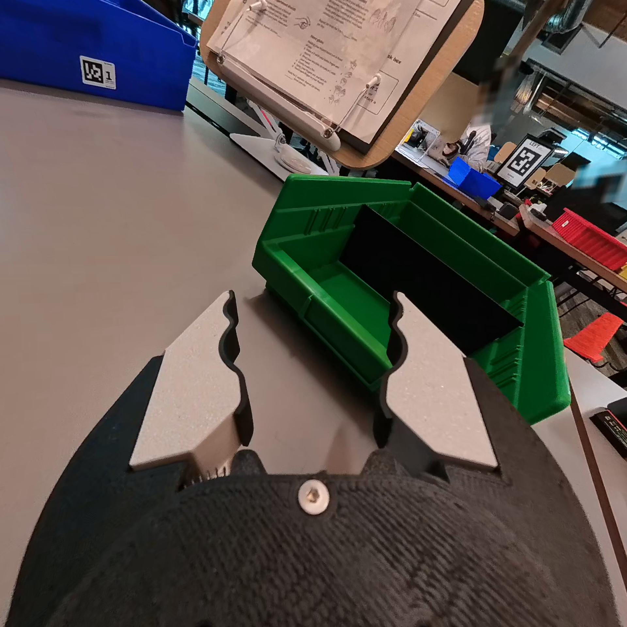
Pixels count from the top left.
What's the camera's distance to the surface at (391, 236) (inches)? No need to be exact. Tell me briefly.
The camera is separated from the surface at (391, 236) by 11in.
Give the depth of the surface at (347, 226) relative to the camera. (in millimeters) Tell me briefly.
The range from the camera to the surface at (347, 226) is 292mm.
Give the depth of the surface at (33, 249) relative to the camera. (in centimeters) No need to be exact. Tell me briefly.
Measured from the camera, the surface at (33, 249) is 18cm away.
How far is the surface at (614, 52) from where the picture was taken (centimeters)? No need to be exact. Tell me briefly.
The z-distance from the camera to the surface at (614, 52) is 415cm.
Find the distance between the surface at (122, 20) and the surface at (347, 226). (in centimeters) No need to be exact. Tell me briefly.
A string stretched from the surface at (122, 20) to the surface at (347, 226) would measure 39cm.
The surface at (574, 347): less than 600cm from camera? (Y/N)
Y.
